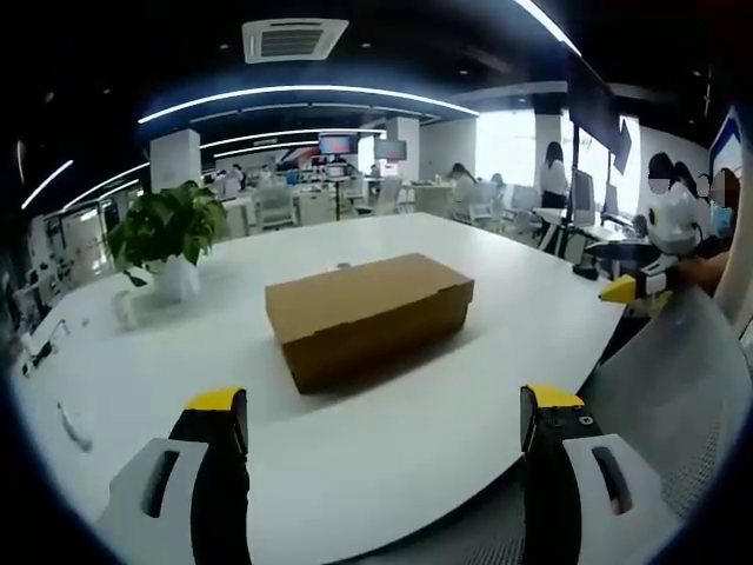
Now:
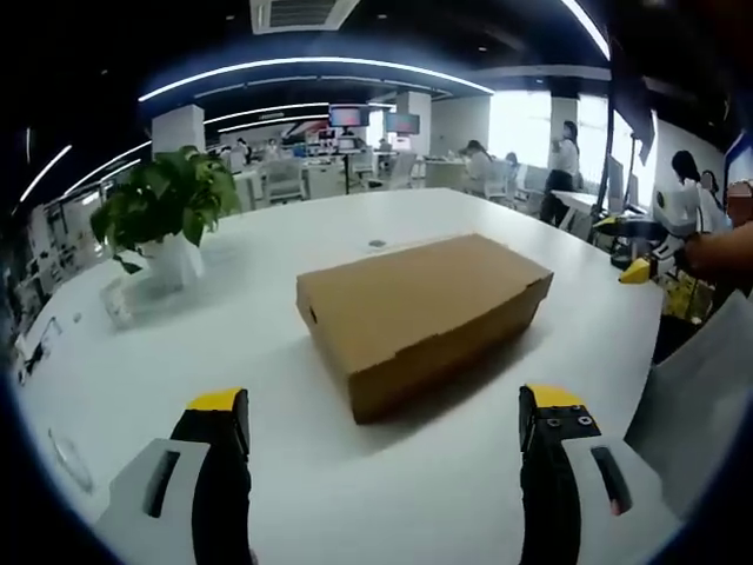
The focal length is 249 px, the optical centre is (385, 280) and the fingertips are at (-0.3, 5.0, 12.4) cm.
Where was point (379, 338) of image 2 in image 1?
[311, 324]
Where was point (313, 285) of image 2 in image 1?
[275, 292]
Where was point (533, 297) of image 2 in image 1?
[457, 301]
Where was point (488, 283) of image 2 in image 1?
[407, 288]
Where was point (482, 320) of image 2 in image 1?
[394, 315]
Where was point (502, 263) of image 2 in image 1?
[428, 273]
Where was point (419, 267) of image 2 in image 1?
[355, 279]
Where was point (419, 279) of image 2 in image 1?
[351, 287]
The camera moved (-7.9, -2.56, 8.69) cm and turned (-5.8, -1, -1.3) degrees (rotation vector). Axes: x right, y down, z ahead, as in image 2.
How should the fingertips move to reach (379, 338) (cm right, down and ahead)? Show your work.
In image 1: (311, 324)
Lens distortion: too large to triangulate
Estimated depth ≈ 19.2 cm
Right of the camera = (x − centre x) × depth / focal length = (379 − 385) × 19.2 / 249 = -0.5 cm
Down from the camera = (y − centre y) × depth / focal length = (338 − 280) × 19.2 / 249 = 4.5 cm
Offset = (right, down, depth) − fingertips = (-0.5, 4.5, 19.2) − (-0.3, 5.0, 12.4) = (-0.2, -0.5, 6.8) cm
Is that point where the fingertips would close? no
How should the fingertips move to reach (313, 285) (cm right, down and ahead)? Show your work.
In image 1: (275, 292)
Lens distortion: too large to triangulate
Estimated depth ≈ 25.8 cm
Right of the camera ≈ -7.7 cm
Down from the camera ≈ 0.6 cm
Offset = (right, down, depth) − fingertips = (-7.7, 0.6, 25.8) − (-0.3, 5.0, 12.4) = (-7.4, -4.4, 13.4) cm
Is that point where the fingertips would close? no
